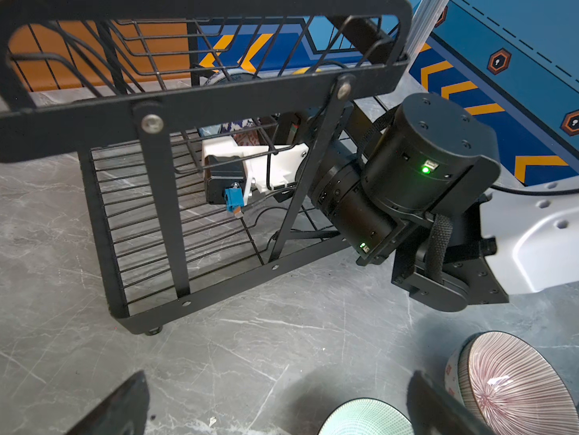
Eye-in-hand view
### how about the dish rack at pixel (134, 108), up or down from the gripper axis in the gripper cam?
Up.

### What's the distance to the dish rack at pixel (134, 108) from the camera position (cm)?
9.9 cm.

### What's the sideways correction so the jaws line up with the dish rack at pixel (134, 108) (cm)?
Left: 5.2 cm.

